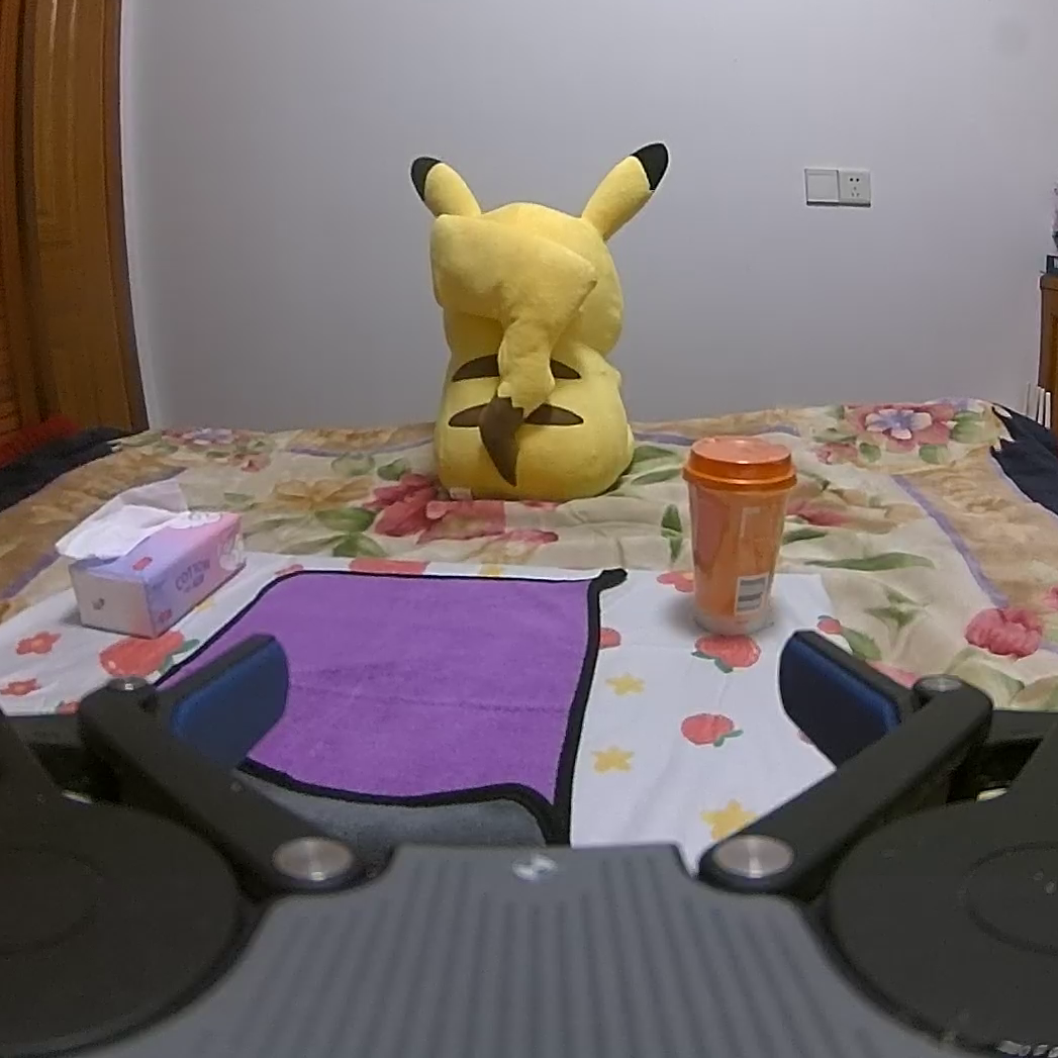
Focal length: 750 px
If the robot picked up the orange cup and set it down at the yellow plush toy, would the object move farther from the camera or closer to the camera?
[A] closer
[B] farther
Answer: [B]
Which horizontal direction in the frame leads the tissue box located at column 142, row 592 to the orange cup?
[A] right
[B] left
Answer: [A]
Image-space vertical direction needed to move the tissue box located at column 142, row 592 onto the yellow plush toy: up or down?
[A] up
[B] down
Answer: [A]
